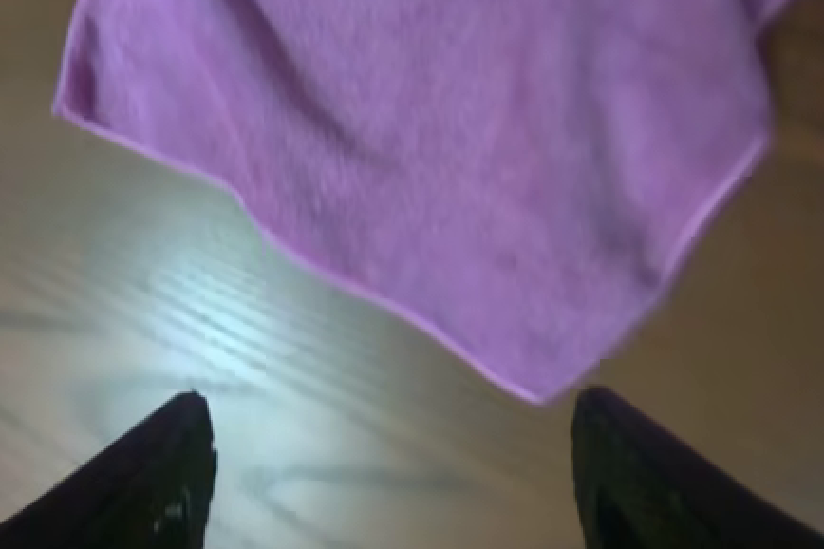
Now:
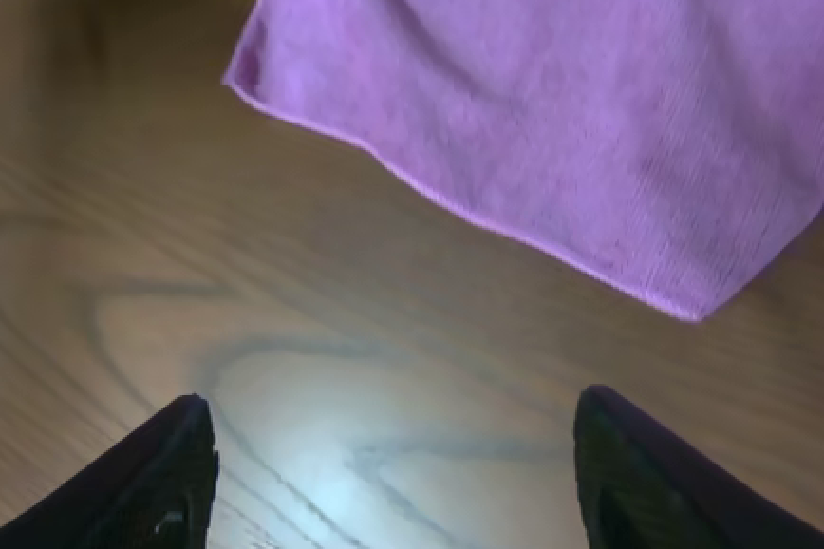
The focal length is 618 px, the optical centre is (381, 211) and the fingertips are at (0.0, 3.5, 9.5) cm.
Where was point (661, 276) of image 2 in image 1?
[518, 370]
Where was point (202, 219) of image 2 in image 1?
[52, 249]
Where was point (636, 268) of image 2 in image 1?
[498, 357]
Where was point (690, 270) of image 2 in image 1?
[542, 367]
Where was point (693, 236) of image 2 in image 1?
[552, 337]
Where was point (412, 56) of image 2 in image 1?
[278, 109]
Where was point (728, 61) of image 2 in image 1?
[604, 154]
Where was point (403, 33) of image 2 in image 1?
[265, 72]
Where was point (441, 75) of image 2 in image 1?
[311, 132]
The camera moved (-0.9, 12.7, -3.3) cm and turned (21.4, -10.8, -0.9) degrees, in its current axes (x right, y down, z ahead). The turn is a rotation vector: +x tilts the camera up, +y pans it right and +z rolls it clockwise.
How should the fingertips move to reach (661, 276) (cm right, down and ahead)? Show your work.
In image 1: (518, 370)
Lens distortion: small
Corrected for the turn = (518, 370) rotated by (-21.4, 10.8, 0.9) degrees = (686, 686)
Disparity in y = 686 - 276 = 410 px
Pixels from centre = 686 - 211 = 475 px
Depth = (focal length * move down - pixels from centre * move ahead) / disparity = (618 * 12.7 - 475 * (-3.3)) / 410 = (7848.6 - (-1567.5)) / 410 = 9416.1 / 410 = 23.0 cm
Right of the camera = (x - centre x) * depth / focal length = (661 - 381) * 23.0 / 618 = 10.4 cm
Down from the camera = (y - centre y) * depth / focal length = (276 - 211) * 23.0 / 618 = 2.4 cm
Offset = (right, down, depth) - fingertips = (10.4, 2.4, 23.0) - (0.0, 3.5, 9.5) = (10.4, -1.1, 13.5) cm
If I closed now, would that point be between the fingertips? no
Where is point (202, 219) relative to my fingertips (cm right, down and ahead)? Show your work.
In image 1: (52, 249)
Lens distortion: small
Corrected for the turn = (52, 249) rotated by (-21.4, 10.8, 0.9) degrees = (165, 480)
Disparity in y = 480 - 219 = 261 px
Pixels from centre = 480 - 211 = 269 px
Depth = (focal length * move down - pixels from centre * move ahead) / disparity = (618 * 12.7 - 269 * (-3.3)) / 261 = (7848.6 - (-887.7)) / 261 = 8736.3 / 261 = 33.5 cm
Right of the camera = (x - centre x) * depth / focal length = (202 - 381) * 33.5 / 618 = -9.7 cm
Down from the camera = (y - centre y) * depth / focal length = (219 - 211) * 33.5 / 618 = 0.4 cm
Offset = (right, down, depth) - fingertips = (-9.7, 0.4, 33.5) - (0.0, 3.5, 9.5) = (-9.7, -3.1, 24.0) cm
If I closed now, would that point be between the fingertips? no
